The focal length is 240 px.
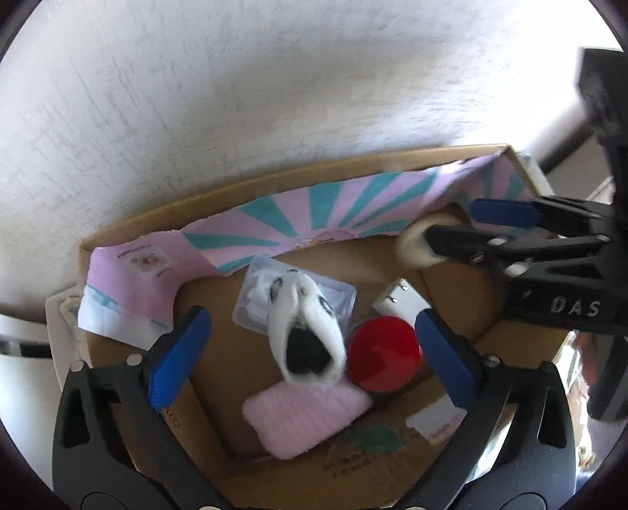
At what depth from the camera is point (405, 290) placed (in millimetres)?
154

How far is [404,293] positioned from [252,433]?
15.9cm

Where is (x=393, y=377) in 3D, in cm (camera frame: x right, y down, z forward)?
(4.7, 7.0, 12.1)

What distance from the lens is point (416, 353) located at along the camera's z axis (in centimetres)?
12.5

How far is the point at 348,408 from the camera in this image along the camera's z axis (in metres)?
0.12

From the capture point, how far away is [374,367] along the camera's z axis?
0.12 meters

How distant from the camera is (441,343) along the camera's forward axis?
0.273 feet

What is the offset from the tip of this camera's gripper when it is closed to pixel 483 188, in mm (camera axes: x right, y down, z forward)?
(160, -98, 47)

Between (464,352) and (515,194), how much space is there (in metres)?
0.17

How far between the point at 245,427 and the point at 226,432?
0.059ft

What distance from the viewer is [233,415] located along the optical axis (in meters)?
0.15

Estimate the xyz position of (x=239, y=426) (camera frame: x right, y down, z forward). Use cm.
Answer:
(-5.8, 13.5, 15.1)

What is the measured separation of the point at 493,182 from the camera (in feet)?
0.55

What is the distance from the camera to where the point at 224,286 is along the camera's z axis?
0.18 meters

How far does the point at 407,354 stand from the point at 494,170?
0.586 ft

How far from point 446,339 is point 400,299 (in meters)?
0.07

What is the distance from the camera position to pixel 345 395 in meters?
0.12

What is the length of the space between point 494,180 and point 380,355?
184 mm

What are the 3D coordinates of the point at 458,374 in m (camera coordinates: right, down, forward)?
(0.053, 0.042, 0.068)
